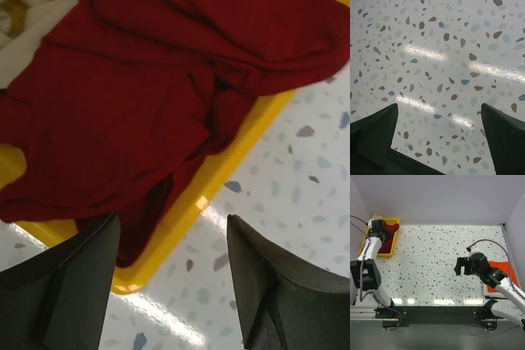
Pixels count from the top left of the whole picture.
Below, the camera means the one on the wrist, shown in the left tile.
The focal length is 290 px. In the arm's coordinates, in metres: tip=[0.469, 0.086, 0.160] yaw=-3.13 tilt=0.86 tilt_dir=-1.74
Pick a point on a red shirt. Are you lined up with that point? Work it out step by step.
Red shirt: at (138, 95)
Going straight down, the gripper lands at: (151, 200)
Gap right in the picture ≈ -0.011 m
Gap up in the picture ≈ 0.086 m
Picture right, in the arm's axes = (cos(yaw), sin(yaw)) = (cos(-3.13), sin(-3.13)) = (-1.000, -0.012)
Picture up, in the arm's axes = (-sin(yaw), cos(yaw)) = (0.012, -1.000)
Move = gap right × picture right + gap up × picture up = -0.011 × (-1.000, -0.012) + 0.086 × (0.012, -1.000) = (0.012, -0.086) m
New position = tip + move = (0.469, 0.086) + (0.012, -0.086) = (0.481, 0.000) m
Length of the move = √(0.012² + (-0.086)²) = 0.087 m
Lined up (within 0.02 m)? 0.087 ≥ 0.02, so no
